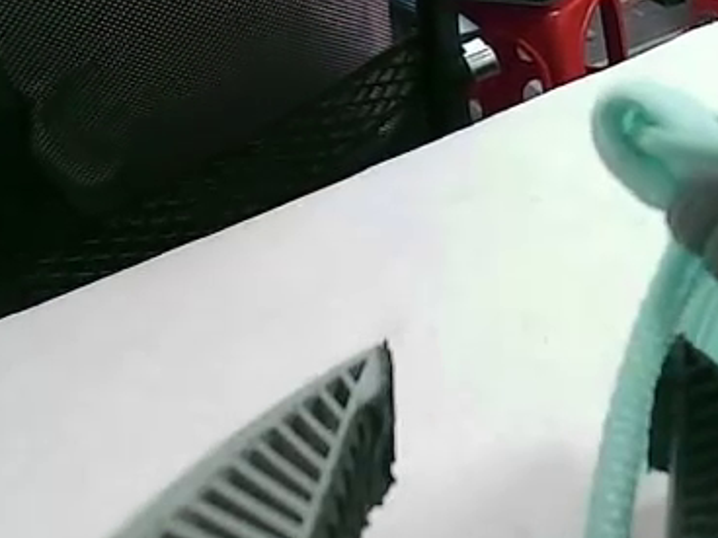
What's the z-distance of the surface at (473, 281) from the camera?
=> I'd estimate 39.3 centimeters.
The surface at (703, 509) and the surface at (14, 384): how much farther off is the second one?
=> 32.2 centimeters.
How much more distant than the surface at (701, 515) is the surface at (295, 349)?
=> Roughly 29.6 centimeters farther from the camera.
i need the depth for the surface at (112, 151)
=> It's roughly 71.5 centimeters from the lens.
